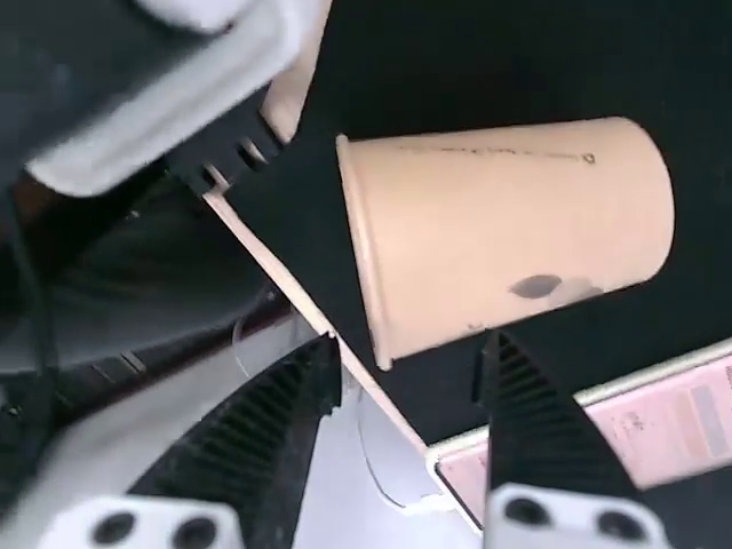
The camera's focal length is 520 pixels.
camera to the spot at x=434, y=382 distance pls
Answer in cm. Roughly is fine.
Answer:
It's 26 cm away.
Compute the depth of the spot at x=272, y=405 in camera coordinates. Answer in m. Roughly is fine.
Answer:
Maybe 0.10 m.
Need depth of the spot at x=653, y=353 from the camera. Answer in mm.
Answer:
Maybe 248 mm.
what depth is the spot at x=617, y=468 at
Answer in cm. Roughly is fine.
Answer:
Close to 9 cm.
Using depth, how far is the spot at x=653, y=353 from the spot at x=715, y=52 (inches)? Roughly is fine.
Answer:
I'd say 5 in.
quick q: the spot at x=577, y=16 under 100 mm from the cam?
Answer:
no
